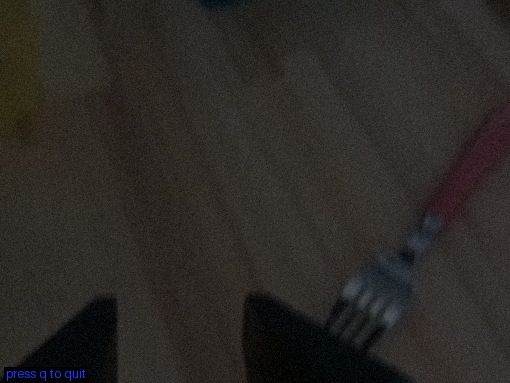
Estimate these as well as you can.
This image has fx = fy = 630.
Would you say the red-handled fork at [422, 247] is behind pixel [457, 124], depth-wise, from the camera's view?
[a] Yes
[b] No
[b]

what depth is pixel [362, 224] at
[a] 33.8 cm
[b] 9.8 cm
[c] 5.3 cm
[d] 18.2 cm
[a]

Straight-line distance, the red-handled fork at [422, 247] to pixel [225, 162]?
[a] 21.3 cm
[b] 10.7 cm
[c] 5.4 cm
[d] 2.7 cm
[b]

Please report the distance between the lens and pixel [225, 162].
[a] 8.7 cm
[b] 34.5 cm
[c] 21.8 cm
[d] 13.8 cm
[b]

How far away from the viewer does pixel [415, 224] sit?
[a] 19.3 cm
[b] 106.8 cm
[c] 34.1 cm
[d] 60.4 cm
[c]

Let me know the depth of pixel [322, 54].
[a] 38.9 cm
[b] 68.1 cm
[a]

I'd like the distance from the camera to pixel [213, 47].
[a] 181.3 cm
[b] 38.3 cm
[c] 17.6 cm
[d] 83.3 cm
[b]

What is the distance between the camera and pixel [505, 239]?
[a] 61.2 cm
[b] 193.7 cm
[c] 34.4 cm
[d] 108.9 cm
[c]

